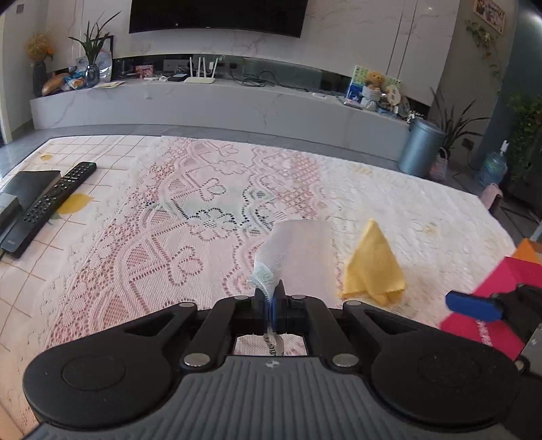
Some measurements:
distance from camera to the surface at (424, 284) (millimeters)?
Maybe 281 mm.
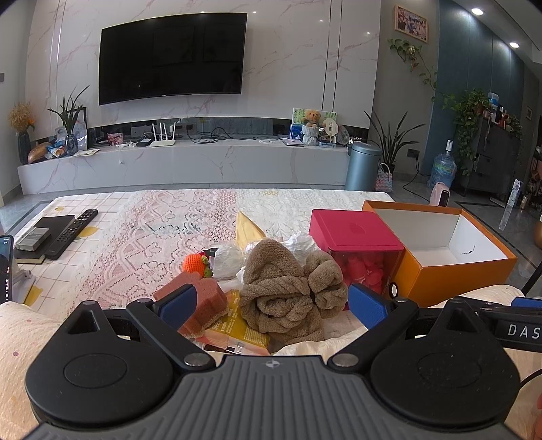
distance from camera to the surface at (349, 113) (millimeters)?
Maybe 2008 mm.
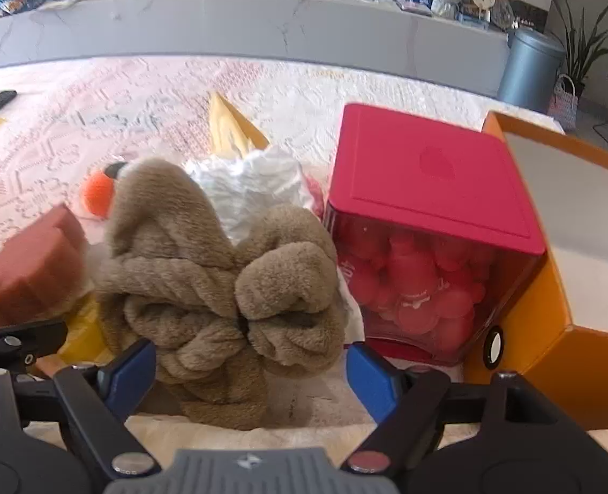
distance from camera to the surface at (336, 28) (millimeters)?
Maybe 1549 mm.
